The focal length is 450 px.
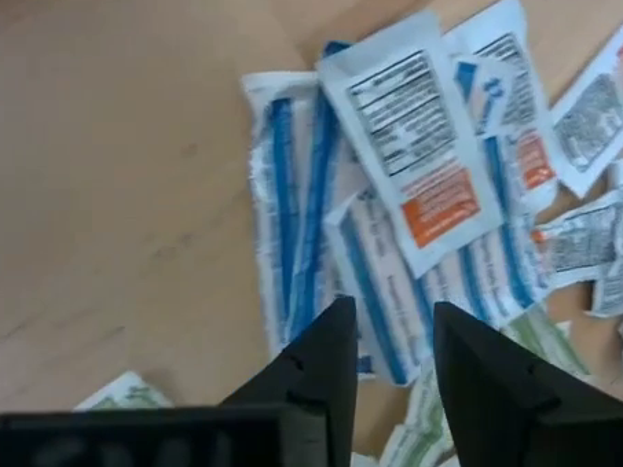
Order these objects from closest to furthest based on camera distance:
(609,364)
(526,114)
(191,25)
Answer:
(191,25)
(526,114)
(609,364)

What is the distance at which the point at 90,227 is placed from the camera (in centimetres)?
10.5

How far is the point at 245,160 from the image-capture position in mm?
110

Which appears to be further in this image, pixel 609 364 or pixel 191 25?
pixel 609 364

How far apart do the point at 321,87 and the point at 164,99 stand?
0.117 ft

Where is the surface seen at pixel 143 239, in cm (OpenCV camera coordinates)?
(-3.9, 0.1, 10.8)

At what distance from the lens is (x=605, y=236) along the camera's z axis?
146mm

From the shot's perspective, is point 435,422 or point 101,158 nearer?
point 101,158

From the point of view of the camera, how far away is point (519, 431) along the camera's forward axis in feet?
0.193

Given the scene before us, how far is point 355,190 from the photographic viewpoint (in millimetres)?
116

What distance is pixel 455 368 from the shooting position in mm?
85

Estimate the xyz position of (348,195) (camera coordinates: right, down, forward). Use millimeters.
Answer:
(10, -10, 116)

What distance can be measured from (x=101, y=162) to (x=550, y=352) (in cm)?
15.4

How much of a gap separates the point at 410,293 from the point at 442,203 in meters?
0.027

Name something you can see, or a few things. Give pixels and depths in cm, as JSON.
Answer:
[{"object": "blue-striped packet", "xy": [289, 197], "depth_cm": 11.3}, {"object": "orange-labelled packet", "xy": [411, 121], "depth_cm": 11.5}]

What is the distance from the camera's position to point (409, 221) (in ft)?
0.395

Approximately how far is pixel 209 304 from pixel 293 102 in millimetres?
55

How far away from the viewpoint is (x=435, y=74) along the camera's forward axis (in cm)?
11.3
